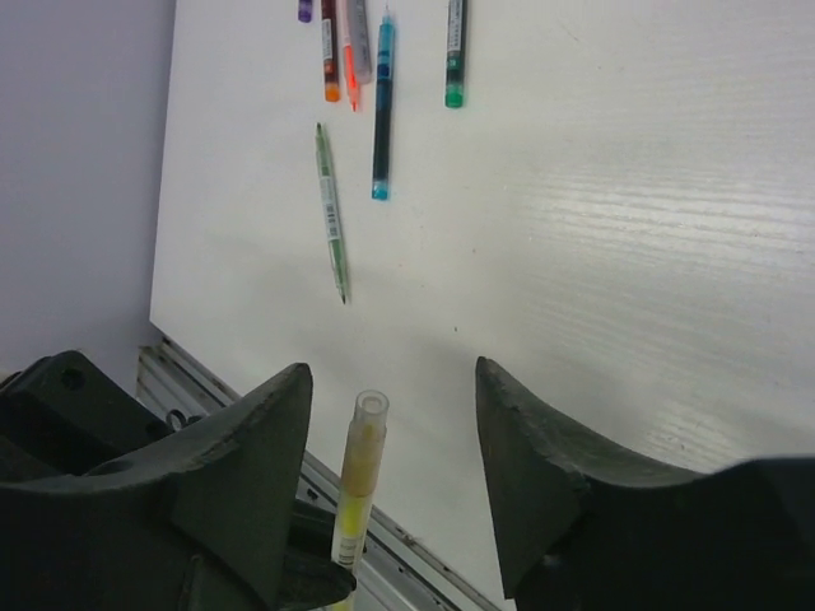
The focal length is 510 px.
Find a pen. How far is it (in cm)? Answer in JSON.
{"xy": [324, 155], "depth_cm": 36.8}
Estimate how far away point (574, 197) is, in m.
0.232
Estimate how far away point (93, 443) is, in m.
0.161
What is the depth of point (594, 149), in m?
0.225
